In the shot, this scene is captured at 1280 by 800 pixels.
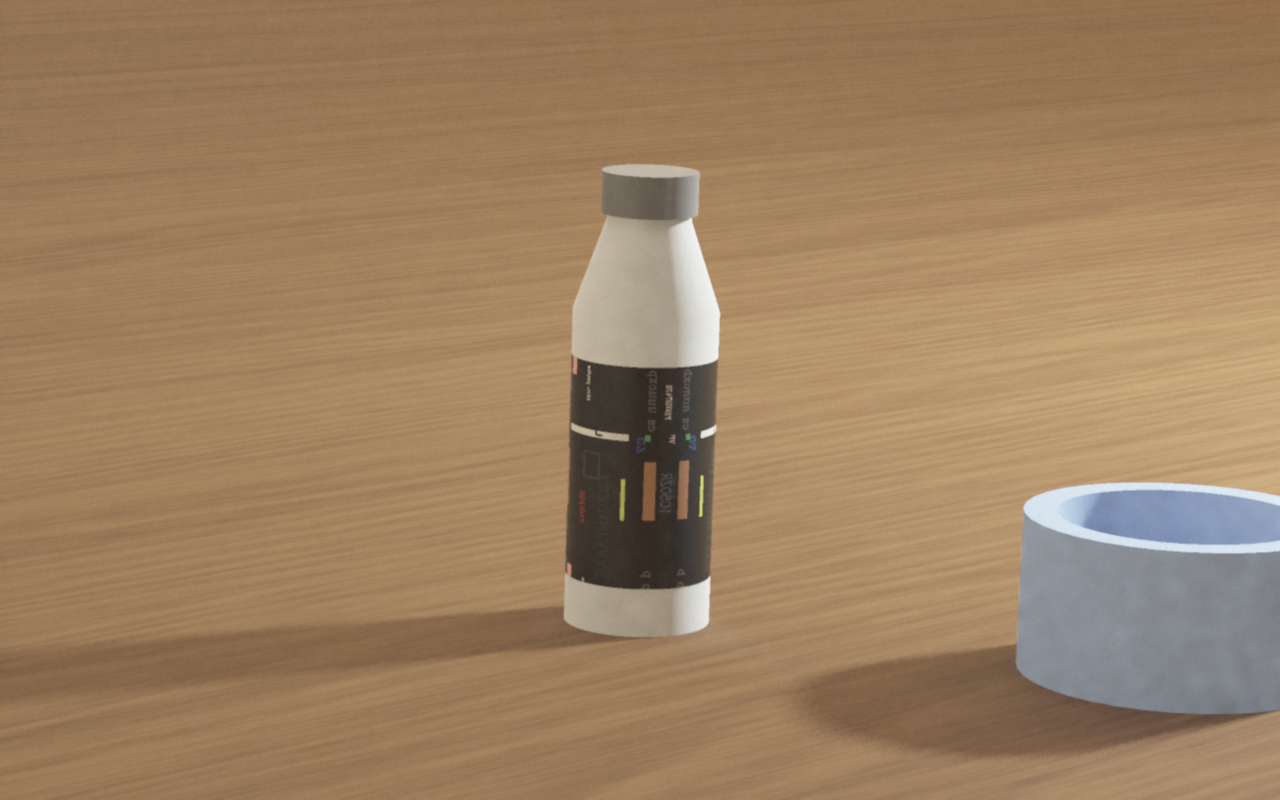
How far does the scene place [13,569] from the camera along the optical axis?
1.240 m

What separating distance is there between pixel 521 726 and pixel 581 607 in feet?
0.374

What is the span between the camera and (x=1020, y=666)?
1152 millimetres

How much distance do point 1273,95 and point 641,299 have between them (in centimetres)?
172.0

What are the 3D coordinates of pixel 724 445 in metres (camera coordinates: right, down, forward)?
(0.033, 0.018, 1.475)

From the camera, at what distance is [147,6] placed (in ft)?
10.574

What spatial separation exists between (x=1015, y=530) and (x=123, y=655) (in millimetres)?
353

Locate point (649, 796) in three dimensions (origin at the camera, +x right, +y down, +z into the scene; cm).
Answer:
(0.3, 10.5, 101.3)

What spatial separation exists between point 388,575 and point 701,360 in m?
0.144

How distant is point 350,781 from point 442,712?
0.074 meters

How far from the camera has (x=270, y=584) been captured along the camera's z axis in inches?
48.45

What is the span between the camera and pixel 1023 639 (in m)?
1.148

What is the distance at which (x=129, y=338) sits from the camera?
65.47 inches

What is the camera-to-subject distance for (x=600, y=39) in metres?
3.065

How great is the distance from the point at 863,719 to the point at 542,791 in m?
0.121

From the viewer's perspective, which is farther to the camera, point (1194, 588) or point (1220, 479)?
point (1220, 479)

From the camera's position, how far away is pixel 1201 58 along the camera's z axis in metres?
3.068

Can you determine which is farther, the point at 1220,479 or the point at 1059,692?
the point at 1220,479

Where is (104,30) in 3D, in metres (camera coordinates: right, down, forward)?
(-0.420, -0.290, 3.008)

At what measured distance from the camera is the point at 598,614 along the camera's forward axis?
1181mm
